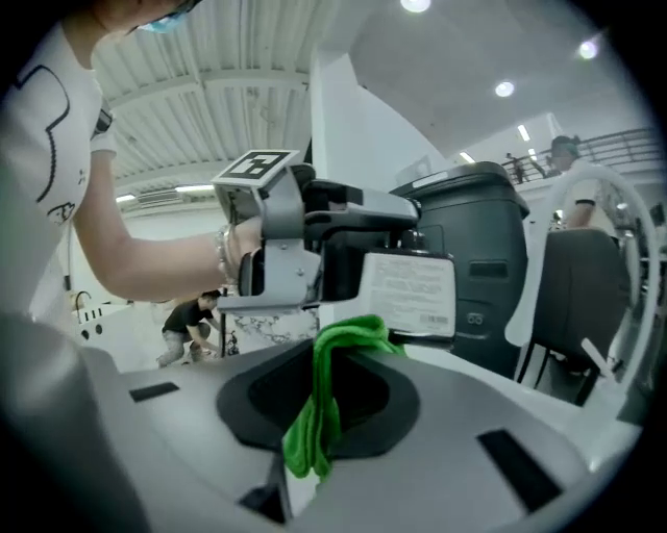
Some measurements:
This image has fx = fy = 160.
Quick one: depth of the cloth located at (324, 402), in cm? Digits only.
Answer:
9.0
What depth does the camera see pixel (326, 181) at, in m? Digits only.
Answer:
0.118
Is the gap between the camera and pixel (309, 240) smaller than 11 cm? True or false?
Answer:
false
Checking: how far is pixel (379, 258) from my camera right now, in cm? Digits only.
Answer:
10.9
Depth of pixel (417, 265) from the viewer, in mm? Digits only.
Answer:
103
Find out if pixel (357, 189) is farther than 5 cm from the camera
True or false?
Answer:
true
